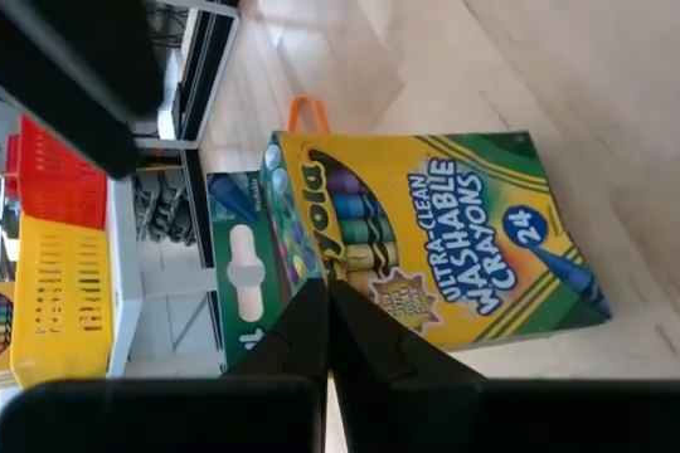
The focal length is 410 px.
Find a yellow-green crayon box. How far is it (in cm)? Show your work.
Location: (417, 215)
Endpoints: (276, 239), (569, 239)
Size in the image = 569 - 276 = 293 px
True size ≈ 9.8 cm
Distance = focal length * true size / size in the image = 410 * 9.8 / 293 = 13.7 cm
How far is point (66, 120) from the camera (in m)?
0.13
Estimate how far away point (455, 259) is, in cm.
12.4
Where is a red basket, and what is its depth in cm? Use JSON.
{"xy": [62, 183], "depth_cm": 29.8}
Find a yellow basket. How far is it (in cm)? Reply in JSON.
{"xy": [62, 312], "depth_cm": 27.0}
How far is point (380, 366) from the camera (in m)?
0.06
